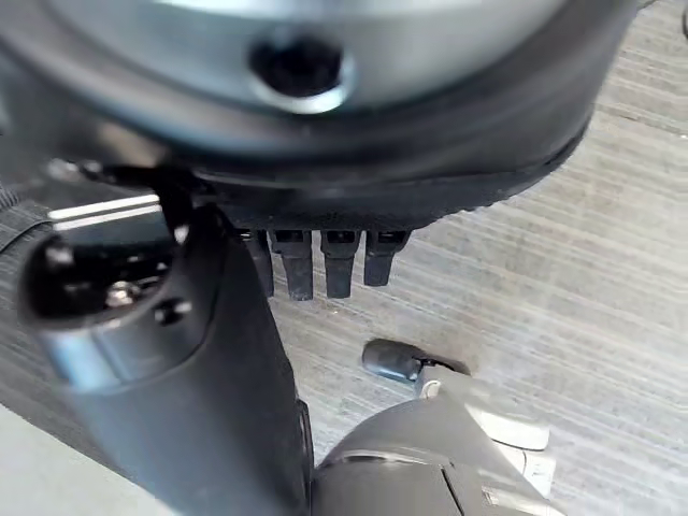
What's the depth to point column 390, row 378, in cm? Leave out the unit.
62.1
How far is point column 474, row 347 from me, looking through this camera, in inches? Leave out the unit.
24.4
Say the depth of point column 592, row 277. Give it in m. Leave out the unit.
0.582
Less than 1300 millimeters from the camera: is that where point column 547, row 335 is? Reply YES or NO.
YES
